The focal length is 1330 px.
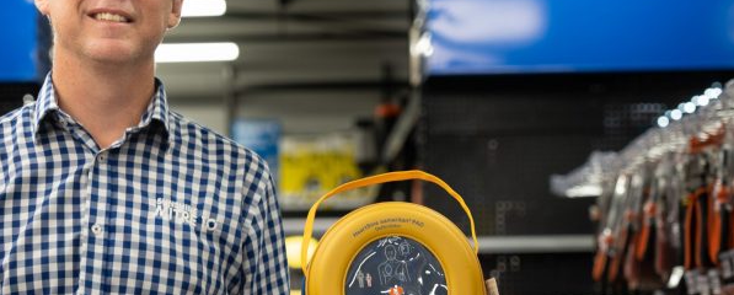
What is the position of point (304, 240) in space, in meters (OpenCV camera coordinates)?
(-0.10, 0.15, 2.10)

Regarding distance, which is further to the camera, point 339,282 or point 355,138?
point 355,138

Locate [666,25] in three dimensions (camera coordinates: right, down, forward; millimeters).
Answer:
(1461, -596, 6487)

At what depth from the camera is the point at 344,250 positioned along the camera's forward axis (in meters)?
2.05

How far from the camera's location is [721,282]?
12.2ft

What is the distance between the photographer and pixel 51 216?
193cm

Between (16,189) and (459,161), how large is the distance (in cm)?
477

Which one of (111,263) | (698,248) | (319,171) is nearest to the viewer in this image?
(111,263)

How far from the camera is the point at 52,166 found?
77.5 inches

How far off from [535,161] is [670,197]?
2.49 m

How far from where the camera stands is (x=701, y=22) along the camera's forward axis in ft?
21.3

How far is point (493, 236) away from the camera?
21.6ft

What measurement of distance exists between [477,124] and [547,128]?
356mm

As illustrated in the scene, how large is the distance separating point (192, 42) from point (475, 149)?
5912 millimetres

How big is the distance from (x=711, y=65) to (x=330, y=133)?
5.63m

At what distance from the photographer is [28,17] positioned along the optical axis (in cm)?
604

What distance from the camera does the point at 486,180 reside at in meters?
6.61

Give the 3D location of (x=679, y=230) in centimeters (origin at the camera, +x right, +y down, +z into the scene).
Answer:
(96, 25, 408)

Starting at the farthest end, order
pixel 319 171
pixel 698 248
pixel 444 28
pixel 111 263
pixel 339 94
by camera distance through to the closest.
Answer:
pixel 339 94 → pixel 319 171 → pixel 444 28 → pixel 698 248 → pixel 111 263

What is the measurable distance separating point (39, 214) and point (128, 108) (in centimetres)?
22

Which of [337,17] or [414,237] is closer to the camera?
[414,237]

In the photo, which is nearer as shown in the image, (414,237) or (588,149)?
(414,237)

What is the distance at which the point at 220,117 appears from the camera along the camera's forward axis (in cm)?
1427
